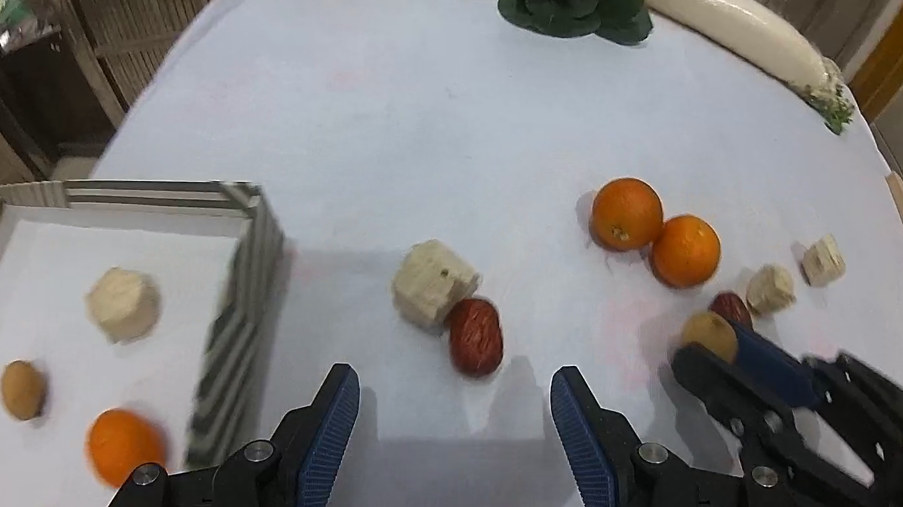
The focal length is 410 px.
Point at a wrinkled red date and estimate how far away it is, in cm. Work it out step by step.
Pixel: (475, 316)
Edge pixels: (473, 299), (478, 376)
Apparent span = sqrt((478 - 473)**2 + (376 - 299)**2) = 77 px
Physical span ~ 2.7 cm
Depth = focal length * physical span / apparent span = 410 * 2.7 / 77 = 14.4 cm
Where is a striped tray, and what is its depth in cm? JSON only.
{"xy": [226, 376], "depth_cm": 11.3}
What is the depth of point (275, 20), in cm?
24.0
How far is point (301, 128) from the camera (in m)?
0.191
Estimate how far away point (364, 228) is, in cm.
16.8
